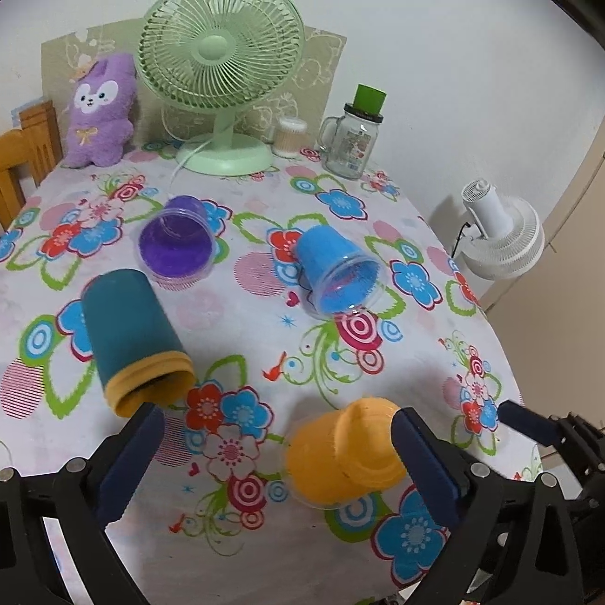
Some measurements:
farther target (the purple plush toy at (100, 129), the white fan at (508, 246)):
The white fan
the blue cup at (319, 257) overall length:
3.6 inches
